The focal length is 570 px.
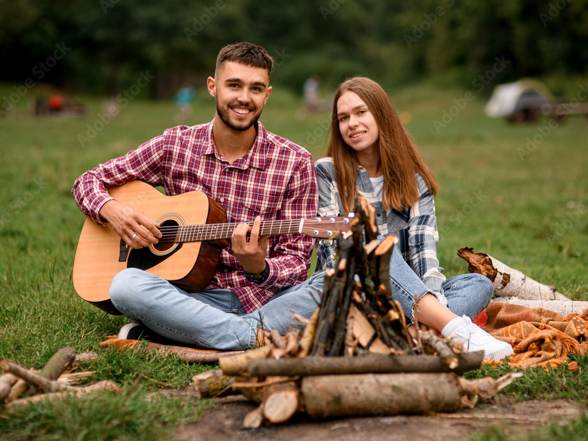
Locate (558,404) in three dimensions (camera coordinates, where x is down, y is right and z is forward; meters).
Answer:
(0.85, 1.22, 2.63)

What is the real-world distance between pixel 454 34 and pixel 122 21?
2470 cm

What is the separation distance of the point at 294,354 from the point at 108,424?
790mm

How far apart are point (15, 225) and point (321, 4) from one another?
2034 inches

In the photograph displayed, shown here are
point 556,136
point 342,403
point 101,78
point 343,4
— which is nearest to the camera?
point 342,403

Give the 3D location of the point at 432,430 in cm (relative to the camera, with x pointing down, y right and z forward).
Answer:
(85, 56, 231)

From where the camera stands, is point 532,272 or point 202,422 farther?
point 532,272

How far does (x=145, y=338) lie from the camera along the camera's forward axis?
3.35 metres

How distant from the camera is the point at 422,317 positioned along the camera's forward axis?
127 inches

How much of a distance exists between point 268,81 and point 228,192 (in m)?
0.81

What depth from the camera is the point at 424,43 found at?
49682mm

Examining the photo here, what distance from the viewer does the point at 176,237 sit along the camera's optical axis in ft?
11.3

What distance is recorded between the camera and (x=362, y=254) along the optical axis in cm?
250

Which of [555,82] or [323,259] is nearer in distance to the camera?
[323,259]

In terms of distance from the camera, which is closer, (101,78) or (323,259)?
(323,259)

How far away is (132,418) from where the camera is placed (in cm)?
232

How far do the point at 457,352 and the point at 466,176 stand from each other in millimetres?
7840

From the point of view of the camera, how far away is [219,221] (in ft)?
11.5

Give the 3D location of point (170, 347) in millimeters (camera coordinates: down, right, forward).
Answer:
(718, -696, 3208)

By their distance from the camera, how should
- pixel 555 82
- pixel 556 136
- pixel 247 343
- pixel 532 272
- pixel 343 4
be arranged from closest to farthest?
pixel 247 343 < pixel 532 272 < pixel 556 136 < pixel 555 82 < pixel 343 4

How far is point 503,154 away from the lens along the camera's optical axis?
12.8m

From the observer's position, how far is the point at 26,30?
35965mm

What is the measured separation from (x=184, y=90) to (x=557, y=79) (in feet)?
68.5
